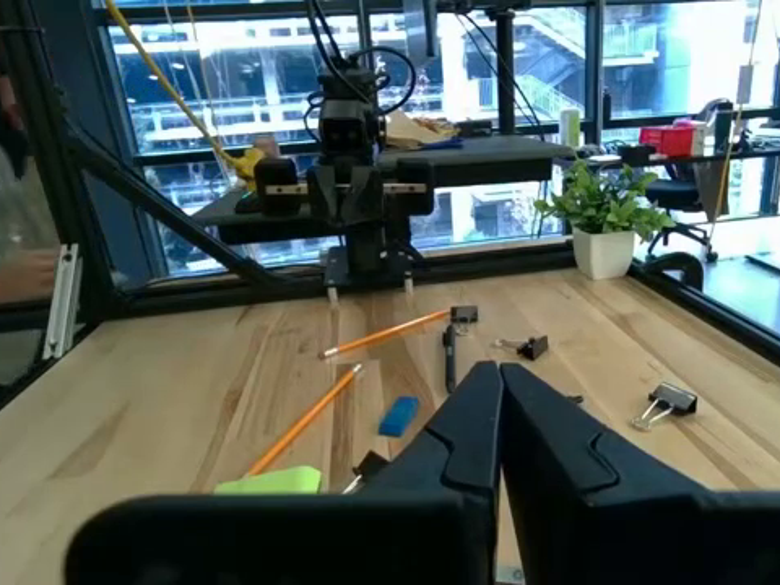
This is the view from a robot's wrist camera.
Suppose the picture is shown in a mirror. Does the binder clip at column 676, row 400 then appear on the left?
Yes.
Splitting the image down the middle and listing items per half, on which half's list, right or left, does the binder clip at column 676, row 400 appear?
Right.
